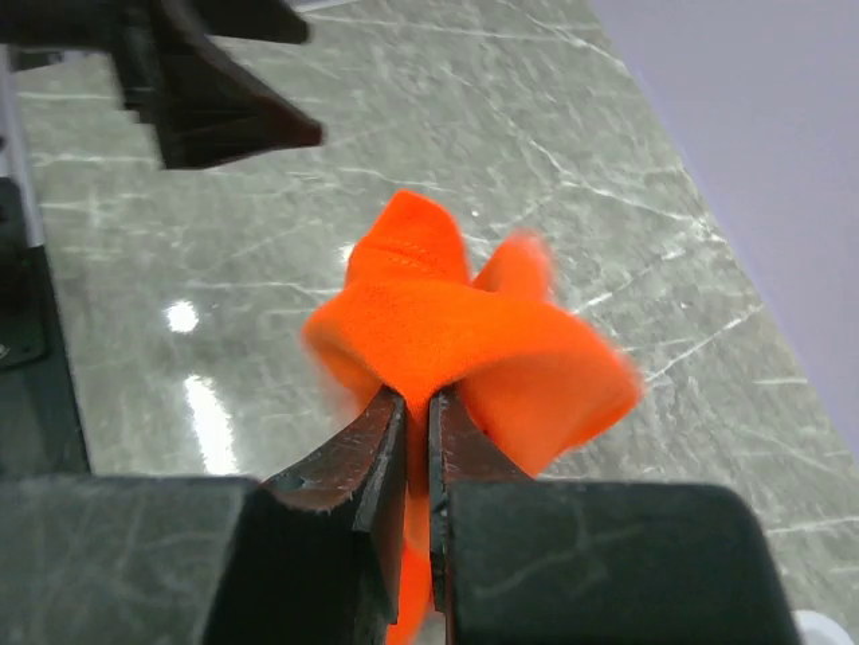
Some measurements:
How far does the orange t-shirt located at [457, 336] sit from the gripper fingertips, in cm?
1.8 centimetres
